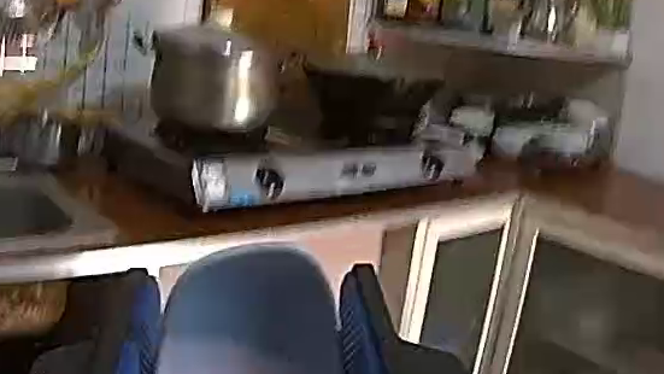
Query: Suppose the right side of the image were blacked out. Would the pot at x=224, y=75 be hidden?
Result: No
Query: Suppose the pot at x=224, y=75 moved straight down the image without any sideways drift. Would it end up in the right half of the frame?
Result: No
